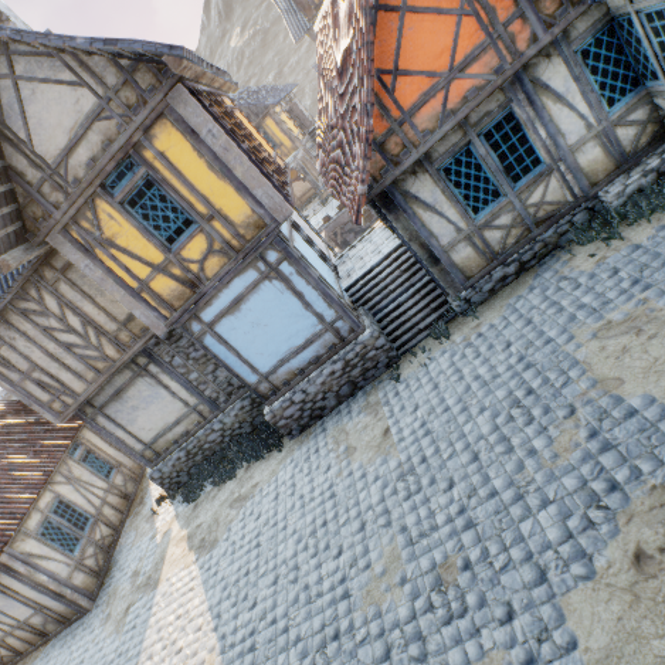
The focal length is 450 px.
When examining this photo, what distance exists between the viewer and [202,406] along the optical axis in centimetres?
1250

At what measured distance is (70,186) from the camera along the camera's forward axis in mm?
8242

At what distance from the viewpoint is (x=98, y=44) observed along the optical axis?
6.59 meters

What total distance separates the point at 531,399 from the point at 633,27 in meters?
6.08

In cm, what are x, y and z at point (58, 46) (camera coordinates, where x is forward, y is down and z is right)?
(685, -449, -432)

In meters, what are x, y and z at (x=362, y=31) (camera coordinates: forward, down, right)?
(6.77, -4.34, 0.39)

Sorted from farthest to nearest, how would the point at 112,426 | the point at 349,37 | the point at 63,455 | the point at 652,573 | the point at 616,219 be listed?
the point at 63,455 > the point at 112,426 > the point at 616,219 > the point at 349,37 > the point at 652,573

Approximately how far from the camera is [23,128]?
7784 mm

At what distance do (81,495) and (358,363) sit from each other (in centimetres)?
1033

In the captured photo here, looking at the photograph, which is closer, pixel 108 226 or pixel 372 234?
pixel 108 226

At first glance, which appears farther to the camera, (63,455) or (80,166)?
(63,455)

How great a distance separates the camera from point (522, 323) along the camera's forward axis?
860 cm

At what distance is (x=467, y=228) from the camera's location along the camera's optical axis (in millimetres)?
9288

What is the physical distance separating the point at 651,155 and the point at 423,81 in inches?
179

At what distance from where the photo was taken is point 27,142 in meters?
7.84

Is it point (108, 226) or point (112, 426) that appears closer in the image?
point (108, 226)

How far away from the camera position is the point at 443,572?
6.15 m

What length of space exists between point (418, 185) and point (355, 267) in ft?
12.1

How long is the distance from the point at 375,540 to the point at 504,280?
5728 millimetres

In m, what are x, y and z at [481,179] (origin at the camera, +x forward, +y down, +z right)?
(8.91, -2.85, 2.72)

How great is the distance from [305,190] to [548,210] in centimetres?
2363

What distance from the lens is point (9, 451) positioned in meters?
13.8

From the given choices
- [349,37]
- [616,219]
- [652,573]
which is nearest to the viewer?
[652,573]
